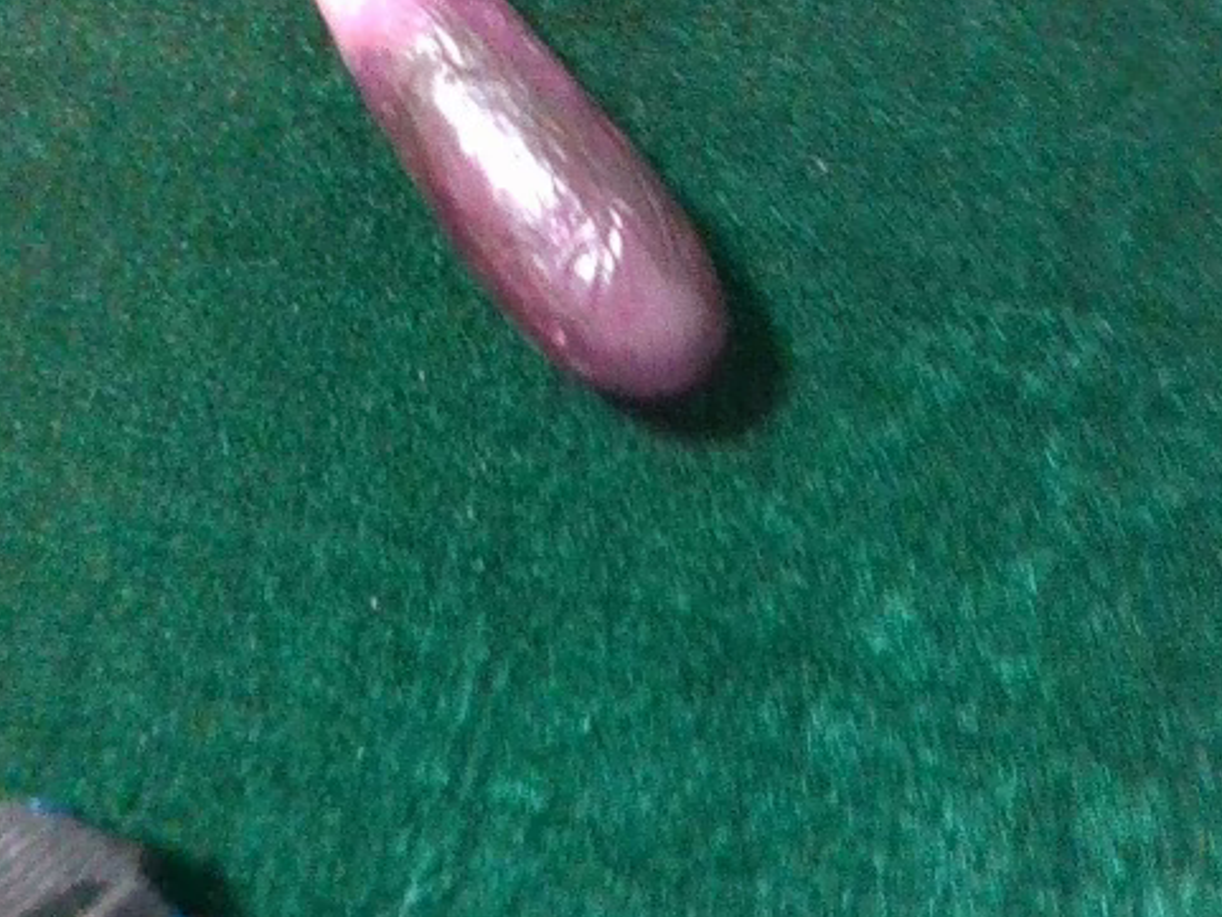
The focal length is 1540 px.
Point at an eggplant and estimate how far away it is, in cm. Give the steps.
Position in the image: (527, 191)
Endpoints: (440, 219), (596, 104)
Span in pixels = sqrt((596 - 440)^2 + (219 - 104)^2) = 194 px
Physical span: about 4.0 cm
Depth = focal length * physical span / span in pixels = 1540 * 4.0 / 194 = 31.8 cm
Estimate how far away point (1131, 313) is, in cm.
35.3
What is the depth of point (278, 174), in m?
0.36
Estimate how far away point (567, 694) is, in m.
0.34
